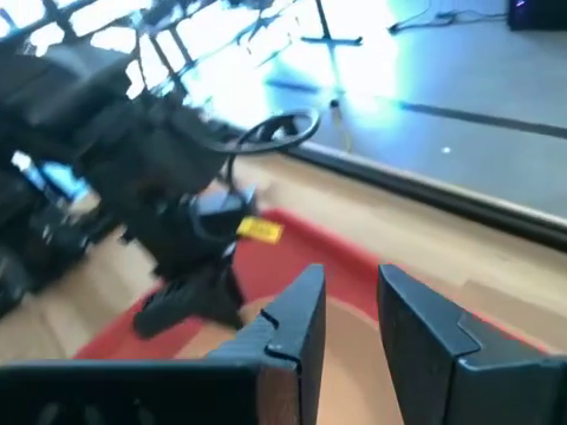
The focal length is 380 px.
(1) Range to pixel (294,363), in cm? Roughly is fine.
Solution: around 6 centimetres
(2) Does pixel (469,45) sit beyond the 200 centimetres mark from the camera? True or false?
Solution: true
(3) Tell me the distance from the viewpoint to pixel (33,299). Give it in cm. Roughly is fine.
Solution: around 61 centimetres
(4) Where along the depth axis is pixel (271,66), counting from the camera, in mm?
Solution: around 3413 millimetres
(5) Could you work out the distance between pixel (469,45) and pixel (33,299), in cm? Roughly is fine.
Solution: around 279 centimetres
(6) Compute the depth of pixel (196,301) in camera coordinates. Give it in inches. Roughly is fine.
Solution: around 12 inches
